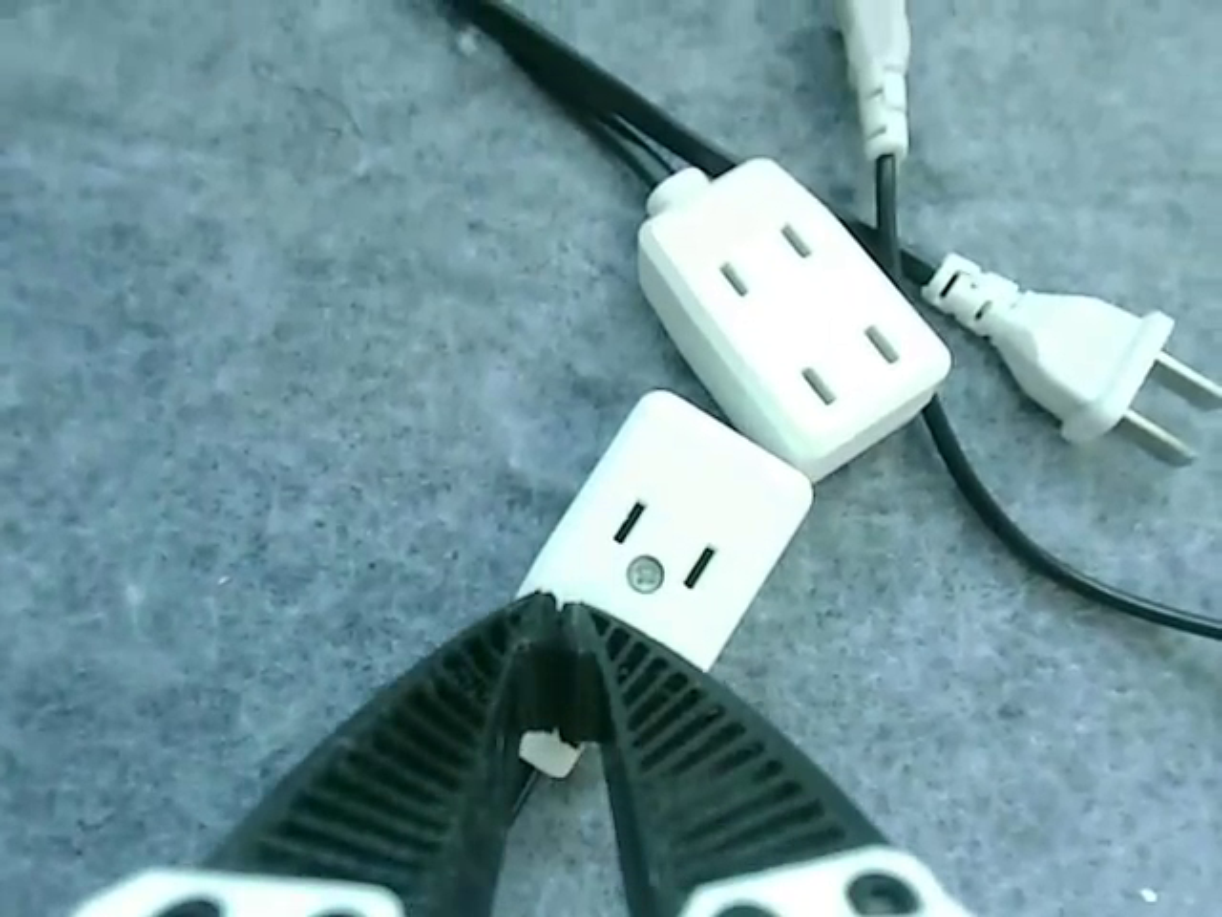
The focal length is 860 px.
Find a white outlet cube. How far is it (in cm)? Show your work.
Location: (665, 522)
Edge pixels: (620, 619), (735, 431)
Size in the image = sqrt((735 - 620)^2 + (619 - 431)^2) = 220 px
Physical size: about 3.0 cm
Depth = focal length * physical size / size in the image = 860 * 3.0 / 220 = 11.7 cm
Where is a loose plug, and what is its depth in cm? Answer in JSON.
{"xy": [1070, 360], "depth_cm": 14.1}
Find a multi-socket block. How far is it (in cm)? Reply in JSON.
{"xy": [791, 314], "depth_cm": 12.8}
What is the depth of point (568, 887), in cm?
12.6
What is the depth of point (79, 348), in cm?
13.8
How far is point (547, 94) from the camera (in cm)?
15.4
